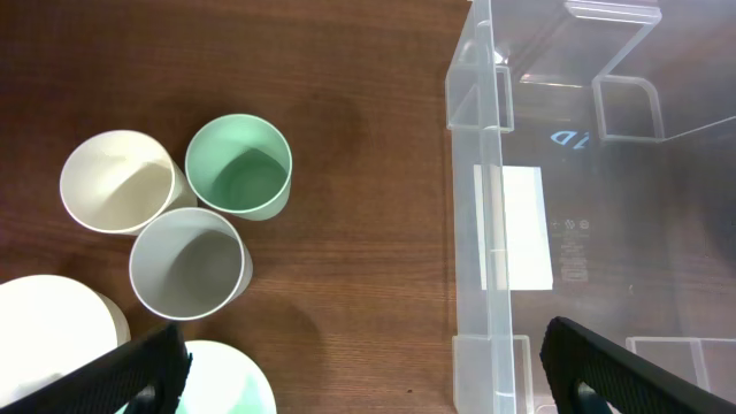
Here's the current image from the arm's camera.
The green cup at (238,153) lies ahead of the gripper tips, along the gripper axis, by 9.8 inches.
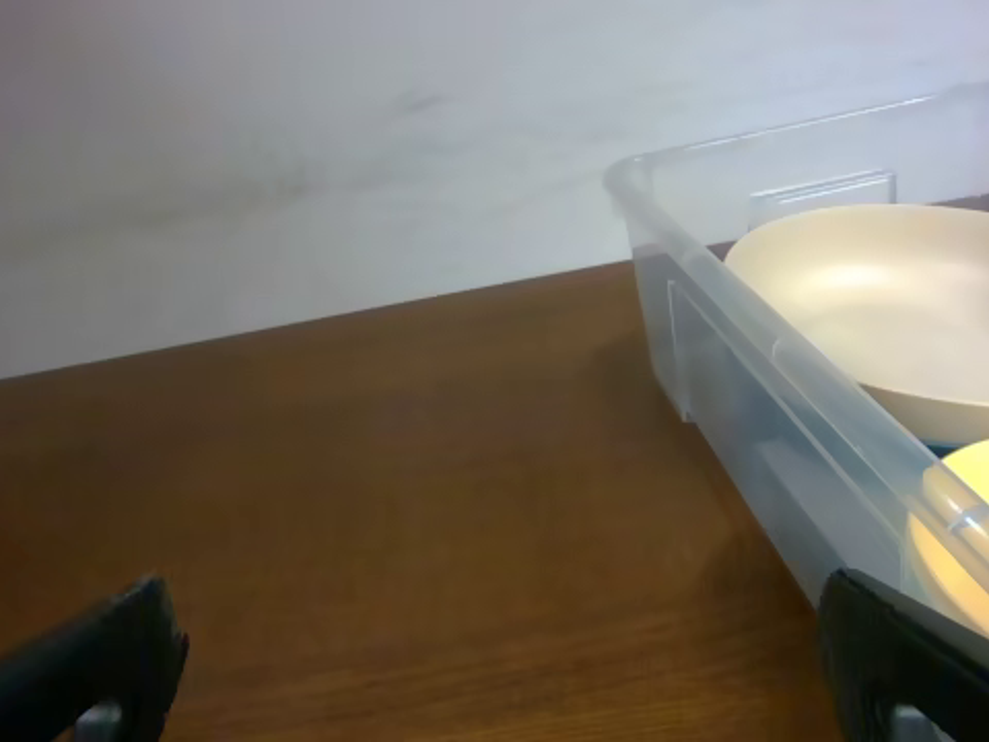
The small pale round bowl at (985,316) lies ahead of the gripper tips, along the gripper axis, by 11.1 inches.
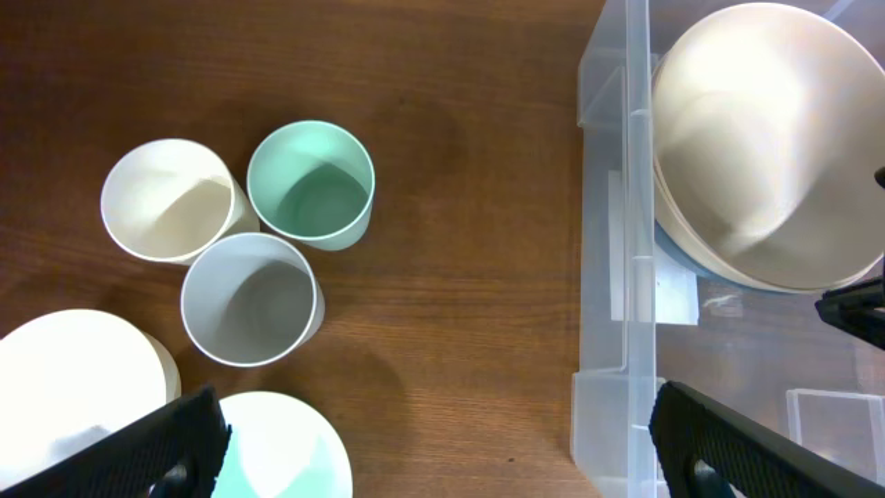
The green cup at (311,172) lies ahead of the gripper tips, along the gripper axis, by 10.2 inches.
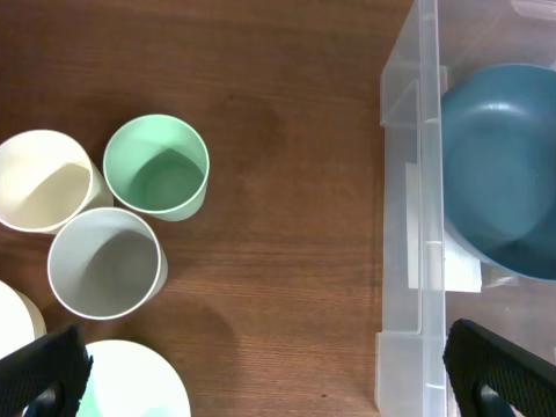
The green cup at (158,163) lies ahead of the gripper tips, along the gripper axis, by 10.3 inches.
